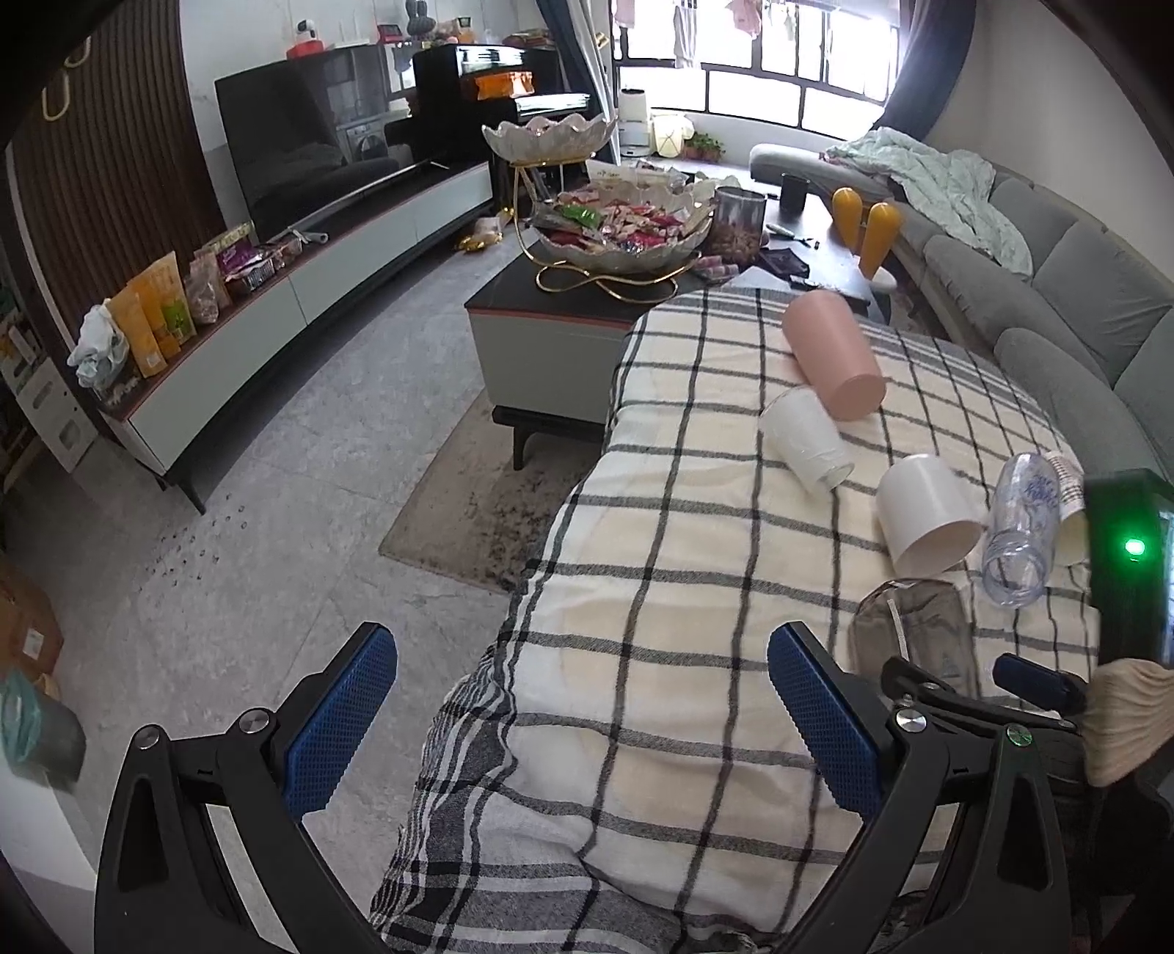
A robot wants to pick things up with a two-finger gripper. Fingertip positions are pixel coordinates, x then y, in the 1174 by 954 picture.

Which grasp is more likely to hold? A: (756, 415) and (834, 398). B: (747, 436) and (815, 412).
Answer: B

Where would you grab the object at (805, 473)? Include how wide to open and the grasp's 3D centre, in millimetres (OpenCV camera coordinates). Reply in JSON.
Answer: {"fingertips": [[764, 466], [846, 438]], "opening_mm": 84, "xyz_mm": [161, -34, 292]}

